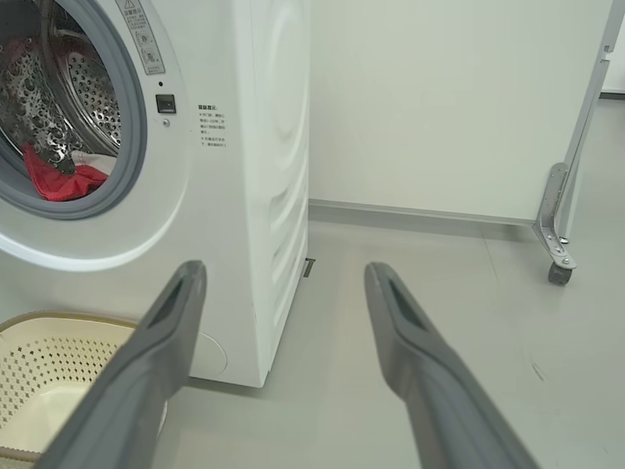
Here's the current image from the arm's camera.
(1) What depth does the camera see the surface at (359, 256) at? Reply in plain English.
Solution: 105.4cm from the camera.
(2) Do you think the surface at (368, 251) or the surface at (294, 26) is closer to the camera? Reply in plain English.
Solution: Should be the surface at (294, 26).
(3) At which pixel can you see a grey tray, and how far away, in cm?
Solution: There isn't a grey tray in this view.
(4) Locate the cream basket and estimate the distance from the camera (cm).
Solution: (12, 387), 56.8cm
